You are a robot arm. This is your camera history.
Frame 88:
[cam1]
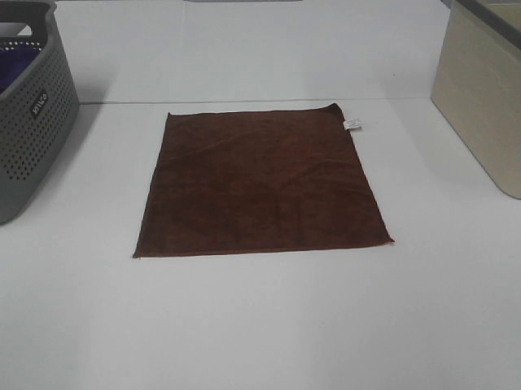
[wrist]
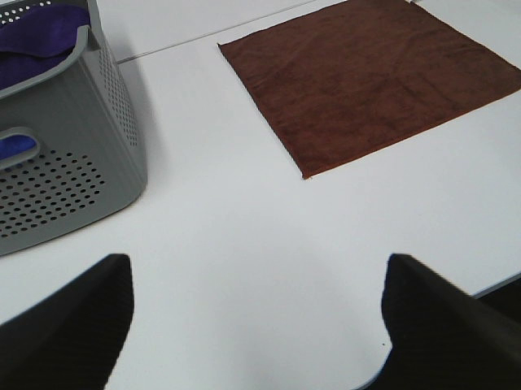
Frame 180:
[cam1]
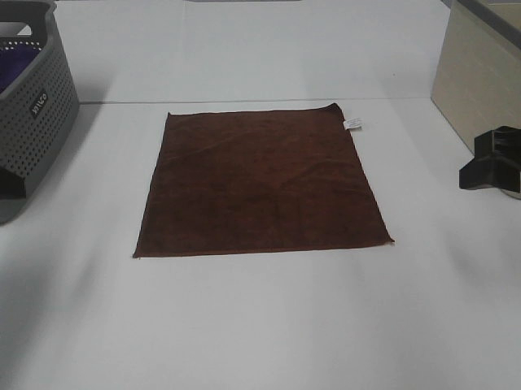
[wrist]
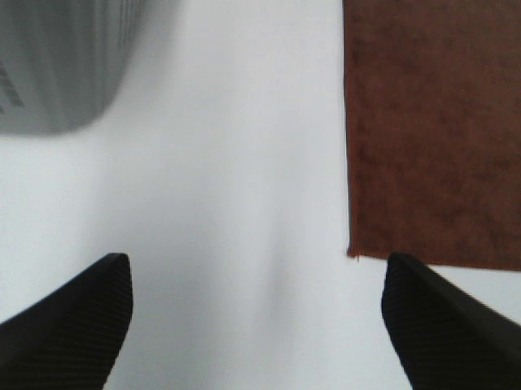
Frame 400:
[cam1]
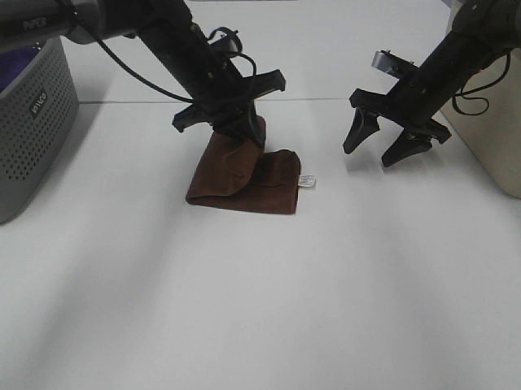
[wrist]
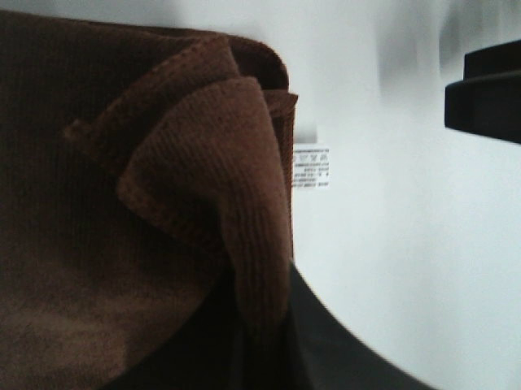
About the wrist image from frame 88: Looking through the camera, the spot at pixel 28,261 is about 44.3 cm away.
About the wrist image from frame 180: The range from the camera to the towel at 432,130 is 36.3 cm.
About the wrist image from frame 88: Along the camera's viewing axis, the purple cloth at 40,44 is 51.0 cm out.
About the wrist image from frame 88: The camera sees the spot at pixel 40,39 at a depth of 51.1 cm.
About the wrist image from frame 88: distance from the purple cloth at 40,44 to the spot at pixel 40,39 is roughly 0.8 cm
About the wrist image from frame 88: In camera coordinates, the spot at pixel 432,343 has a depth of 9.4 cm.
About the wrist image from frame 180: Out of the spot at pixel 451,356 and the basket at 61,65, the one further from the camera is the basket at 61,65.
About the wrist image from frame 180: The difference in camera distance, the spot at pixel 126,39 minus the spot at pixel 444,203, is -10.8 cm.
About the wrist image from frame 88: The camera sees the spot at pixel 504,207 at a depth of 41.0 cm.
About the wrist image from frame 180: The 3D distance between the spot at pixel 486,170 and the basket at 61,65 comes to 35.2 cm.
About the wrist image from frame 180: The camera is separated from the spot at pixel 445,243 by 32.4 cm.
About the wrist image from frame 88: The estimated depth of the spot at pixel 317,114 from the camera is 53.4 cm.
